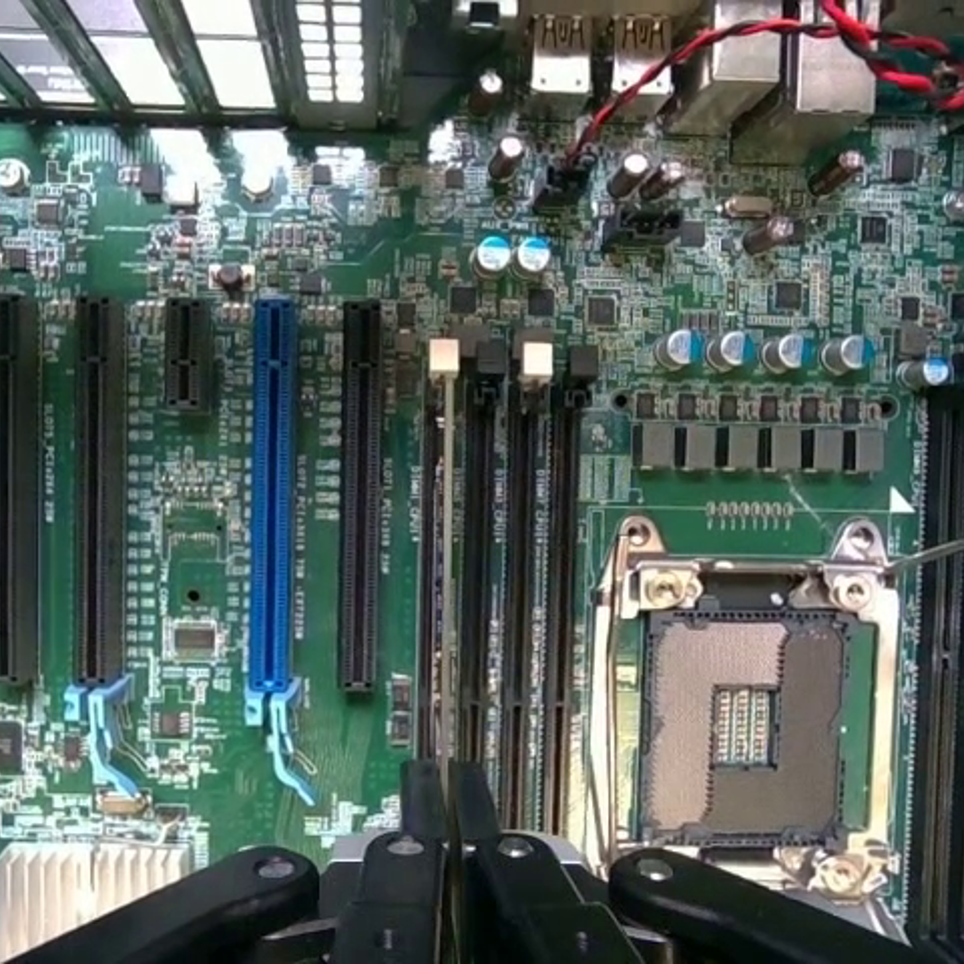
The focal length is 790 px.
Q1. Tell me if the empty CPU socket would slide into a 20 millimeters opening without touching the sides. Reply YES or NO.
A1. NO

Q2. Say how far the green motherboard at pixel (205, 304) is from the empty CPU socket at pixel (746, 724). (in mm)
A2. 166

Q3. What's the camera depth reading for the empty CPU socket? (in mm)
A3. 195

